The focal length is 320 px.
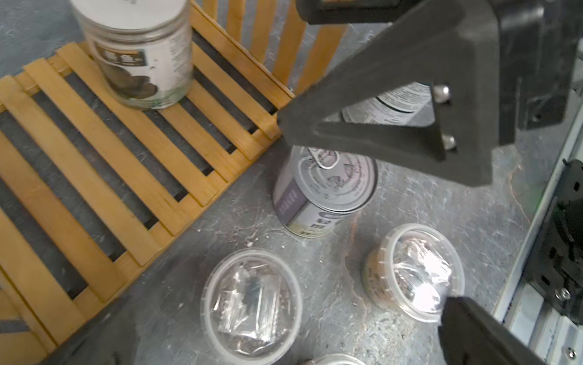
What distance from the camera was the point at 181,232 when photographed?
0.279 metres

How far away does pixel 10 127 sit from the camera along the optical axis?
0.274m

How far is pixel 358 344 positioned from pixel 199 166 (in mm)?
207

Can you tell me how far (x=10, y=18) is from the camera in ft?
1.024

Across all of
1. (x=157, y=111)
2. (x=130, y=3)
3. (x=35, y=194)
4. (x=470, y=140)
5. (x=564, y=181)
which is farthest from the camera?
(x=564, y=181)

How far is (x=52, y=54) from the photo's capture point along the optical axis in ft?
1.021

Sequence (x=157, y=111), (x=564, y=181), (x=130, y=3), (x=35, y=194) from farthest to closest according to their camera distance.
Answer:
1. (x=564, y=181)
2. (x=157, y=111)
3. (x=35, y=194)
4. (x=130, y=3)

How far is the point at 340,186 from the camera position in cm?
25.2

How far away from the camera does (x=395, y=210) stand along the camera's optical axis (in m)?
0.349

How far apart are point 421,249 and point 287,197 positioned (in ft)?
0.376

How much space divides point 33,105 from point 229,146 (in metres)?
0.178

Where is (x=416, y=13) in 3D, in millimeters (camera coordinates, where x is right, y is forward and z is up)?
(39, 93, 49)

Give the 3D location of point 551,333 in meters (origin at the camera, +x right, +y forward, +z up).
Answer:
(0.262, 0.347, -0.140)

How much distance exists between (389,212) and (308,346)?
0.480 ft

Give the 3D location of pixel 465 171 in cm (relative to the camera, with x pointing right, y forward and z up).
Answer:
(6.4, 11.8, 0.4)

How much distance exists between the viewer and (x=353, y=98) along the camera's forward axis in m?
0.112

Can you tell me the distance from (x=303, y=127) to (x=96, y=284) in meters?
0.209

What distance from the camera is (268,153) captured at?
33.5cm

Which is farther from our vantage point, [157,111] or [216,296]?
[157,111]

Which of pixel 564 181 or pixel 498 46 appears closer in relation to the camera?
pixel 498 46

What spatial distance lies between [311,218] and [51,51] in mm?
313

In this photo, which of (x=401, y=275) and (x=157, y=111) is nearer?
(x=401, y=275)

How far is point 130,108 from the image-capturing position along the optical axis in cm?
29.4
